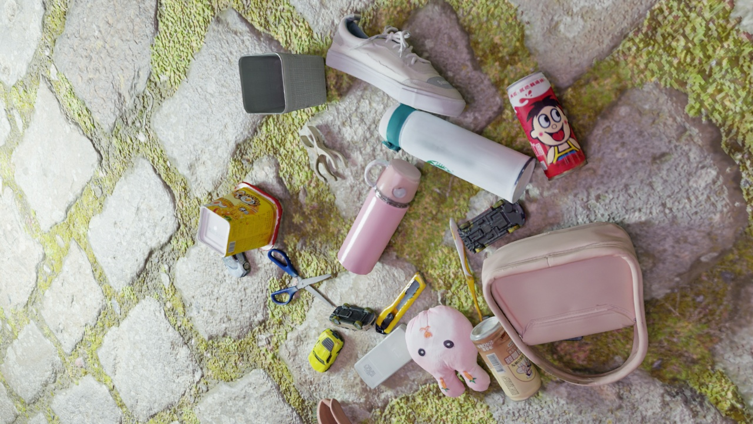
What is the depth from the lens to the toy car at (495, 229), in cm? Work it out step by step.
Edges: (462, 241), (522, 205)
Real span parallel to the image plane ≈ 10.0 cm
Span in pixels = √((522 - 462)² + (241 - 205)²) = 70 px
Focal length ≈ 540 px
Depth = focal length × real span / span in pixels = 540 × 10.0 / 70 = 77.1 cm
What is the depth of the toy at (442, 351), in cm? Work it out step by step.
Edges: (429, 308), (458, 396)
Real span parallel to the image plane ≈ 14.9 cm
Span in pixels = √((458 - 429)² + (396 - 308)²) = 93 px
Depth = focal length × real span / span in pixels = 540 × 14.9 / 93 = 86.5 cm
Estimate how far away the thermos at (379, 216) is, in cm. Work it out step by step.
Edges: (398, 158), (360, 275)
Real span parallel to the image plane ≈ 19.4 cm
Span in pixels = √((398 - 360)² + (275 - 158)²) = 123 px
Depth = focal length × real span / span in pixels = 540 × 19.4 / 123 = 85.2 cm
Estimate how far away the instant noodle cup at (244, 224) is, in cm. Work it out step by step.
Edges: (199, 218), (281, 218)
Real span parallel to the image plane ≈ 15.0 cm
Span in pixels = 281 - 199 = 82 px
Depth = focal length × real span / span in pixels = 540 × 15.0 / 82 = 98.8 cm
